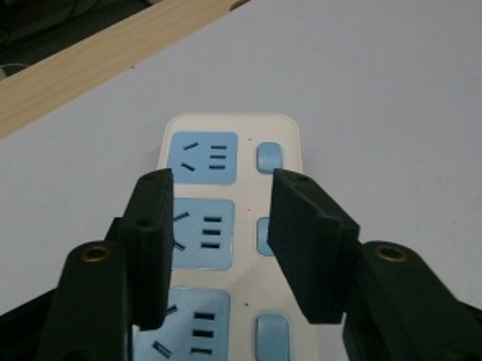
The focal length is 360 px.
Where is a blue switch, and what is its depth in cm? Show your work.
Pixel: (270, 322)
Edges: (255, 341), (288, 341)
Size in the image = 288 − 255 = 33 px
Actual size ≈ 1.2 cm
Depth = focal length × actual size / size in the image = 360 × 1.2 / 33 = 13.1 cm
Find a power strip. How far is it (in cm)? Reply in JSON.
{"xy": [232, 343], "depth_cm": 12.8}
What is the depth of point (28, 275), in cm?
18.2
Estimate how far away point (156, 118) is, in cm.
23.7
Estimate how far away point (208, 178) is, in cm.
16.9
